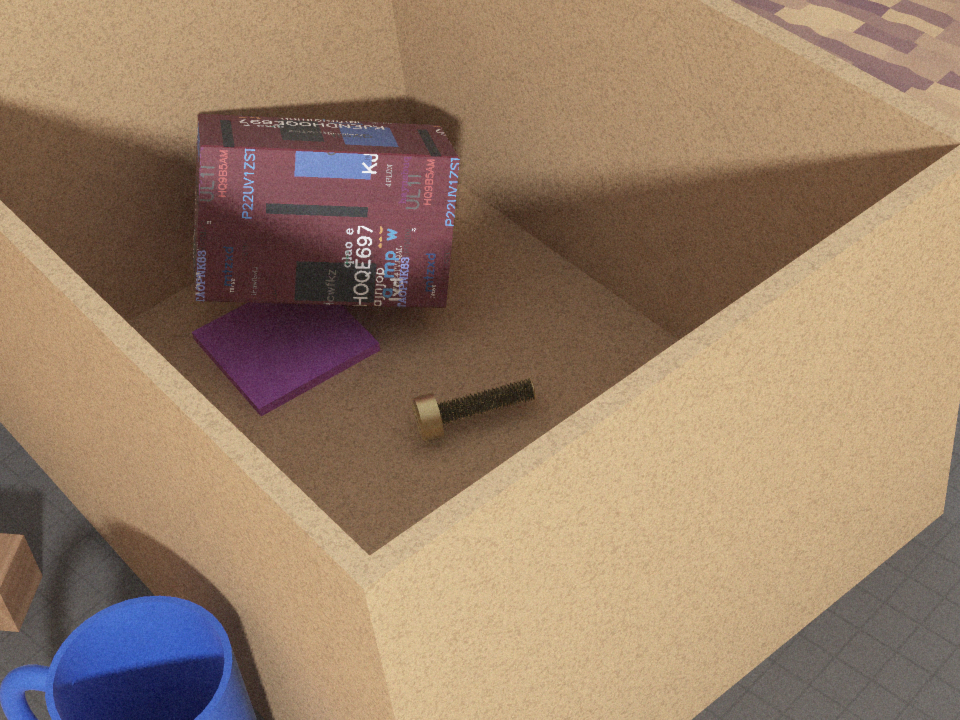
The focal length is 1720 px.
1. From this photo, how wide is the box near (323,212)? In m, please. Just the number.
0.130
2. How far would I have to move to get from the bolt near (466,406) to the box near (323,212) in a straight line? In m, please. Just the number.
0.121
